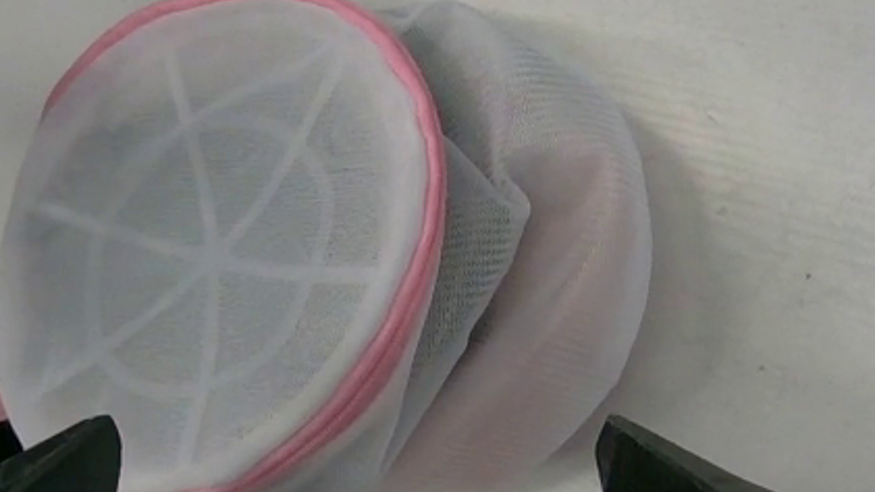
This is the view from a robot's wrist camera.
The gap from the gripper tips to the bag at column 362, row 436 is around 2 in.
